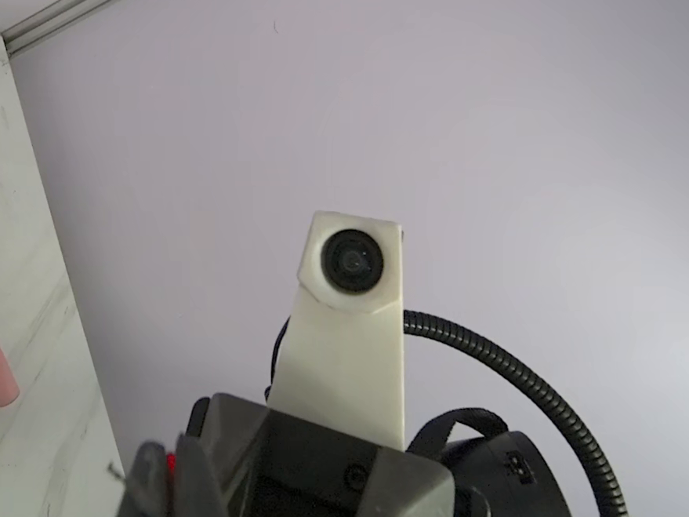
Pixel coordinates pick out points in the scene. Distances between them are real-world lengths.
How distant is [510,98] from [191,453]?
2.315 feet

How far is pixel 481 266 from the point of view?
0.742 metres

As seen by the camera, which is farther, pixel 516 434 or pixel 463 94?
pixel 463 94

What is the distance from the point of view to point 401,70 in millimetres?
721

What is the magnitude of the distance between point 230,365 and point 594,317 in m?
0.439

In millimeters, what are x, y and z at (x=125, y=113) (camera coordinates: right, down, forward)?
(-321, -199, 720)

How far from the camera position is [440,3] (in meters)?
0.714

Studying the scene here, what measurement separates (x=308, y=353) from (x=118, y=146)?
0.637 meters

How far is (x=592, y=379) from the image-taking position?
0.752m

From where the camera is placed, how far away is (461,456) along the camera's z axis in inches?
10.76

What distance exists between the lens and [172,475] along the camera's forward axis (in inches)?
3.46

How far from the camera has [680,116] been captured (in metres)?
0.726

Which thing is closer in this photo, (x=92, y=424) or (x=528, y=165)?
(x=92, y=424)

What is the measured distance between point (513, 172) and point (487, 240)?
8.3 centimetres

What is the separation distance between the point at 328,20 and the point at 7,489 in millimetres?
639

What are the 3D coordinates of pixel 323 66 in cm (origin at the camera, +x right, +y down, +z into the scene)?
(-2.9, -24.4, 71.9)

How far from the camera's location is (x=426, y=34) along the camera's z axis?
717mm

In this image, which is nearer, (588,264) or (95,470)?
(95,470)

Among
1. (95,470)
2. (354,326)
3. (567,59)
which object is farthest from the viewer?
(567,59)

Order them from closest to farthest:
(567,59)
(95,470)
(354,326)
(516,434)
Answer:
1. (354,326)
2. (516,434)
3. (95,470)
4. (567,59)

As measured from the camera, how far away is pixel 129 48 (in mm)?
712

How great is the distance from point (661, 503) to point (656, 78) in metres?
0.444

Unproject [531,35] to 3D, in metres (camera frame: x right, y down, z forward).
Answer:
(0.217, -0.260, 0.718)
